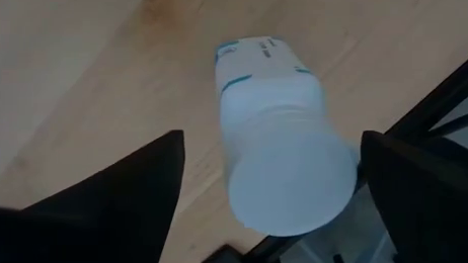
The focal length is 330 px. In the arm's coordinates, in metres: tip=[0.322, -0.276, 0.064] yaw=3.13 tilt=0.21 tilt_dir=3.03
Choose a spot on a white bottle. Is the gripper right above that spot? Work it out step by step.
White bottle: at (275, 143)
Where the gripper would land: (276, 147)
Gap right in the picture ~ -0.005 m
Gap up in the picture ~ 0.010 m
Picture right, in the arm's axes = (cos(yaw), sin(yaw)) = (cos(3.13), sin(3.13)) = (-1.000, 0.012)
Picture up, in the arm's axes = (-sin(yaw), cos(yaw)) = (-0.012, -1.000)
Move = gap right * picture right + gap up * picture up = -0.005 * (-1.000, 0.012) + 0.010 * (-0.012, -1.000) = (0.005, -0.010) m
Goal = tip + move = (0.322, -0.276) + (0.005, -0.010) = (0.327, -0.286) m
Distance to move = sqrt(0.005**2 + (-0.010)**2) = 0.011 m
Lined up (within 0.02 m)? 0.011 < 0.02, so yes
